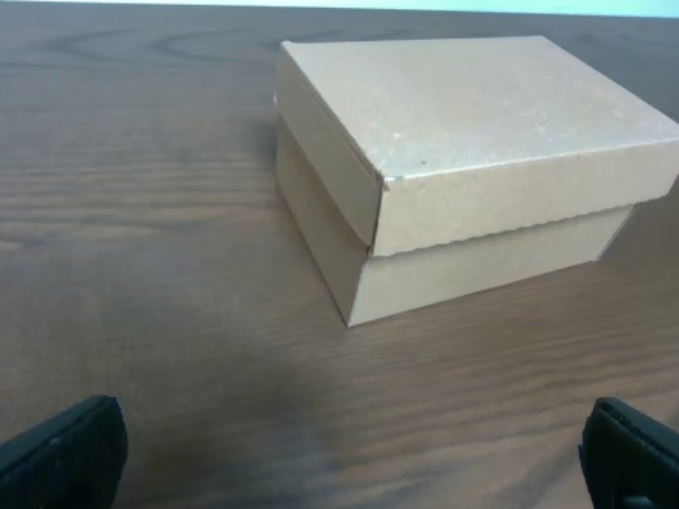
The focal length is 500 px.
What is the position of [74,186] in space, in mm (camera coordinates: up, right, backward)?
(44, -170, -322)

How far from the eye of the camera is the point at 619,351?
11.36 inches

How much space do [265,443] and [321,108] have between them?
0.160 m

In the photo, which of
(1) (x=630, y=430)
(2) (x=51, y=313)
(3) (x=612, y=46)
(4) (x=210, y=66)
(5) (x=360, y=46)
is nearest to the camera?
(1) (x=630, y=430)

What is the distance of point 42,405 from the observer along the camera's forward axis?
22.4 centimetres

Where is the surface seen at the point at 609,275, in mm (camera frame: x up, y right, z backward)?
(-14, 184, -333)

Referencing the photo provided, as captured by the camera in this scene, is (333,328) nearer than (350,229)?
No

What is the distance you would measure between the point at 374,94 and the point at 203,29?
0.332m

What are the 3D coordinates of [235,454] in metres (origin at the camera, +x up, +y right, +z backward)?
(-0.088, -0.046, -0.221)

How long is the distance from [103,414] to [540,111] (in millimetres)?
249

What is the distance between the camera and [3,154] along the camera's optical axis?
1.096 feet

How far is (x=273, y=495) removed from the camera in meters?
0.211

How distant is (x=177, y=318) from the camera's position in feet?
0.869

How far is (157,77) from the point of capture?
427 millimetres

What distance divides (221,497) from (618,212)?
26.3 cm

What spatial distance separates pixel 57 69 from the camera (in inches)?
16.31

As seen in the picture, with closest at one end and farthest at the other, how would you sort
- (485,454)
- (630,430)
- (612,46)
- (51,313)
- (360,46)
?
(630,430), (485,454), (51,313), (360,46), (612,46)

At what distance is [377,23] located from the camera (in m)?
0.576

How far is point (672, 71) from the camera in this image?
609 millimetres

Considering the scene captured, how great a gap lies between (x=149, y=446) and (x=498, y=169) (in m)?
0.195

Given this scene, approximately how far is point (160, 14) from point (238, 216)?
318mm

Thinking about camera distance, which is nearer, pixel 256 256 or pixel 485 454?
pixel 485 454

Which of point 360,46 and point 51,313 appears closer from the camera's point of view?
point 51,313
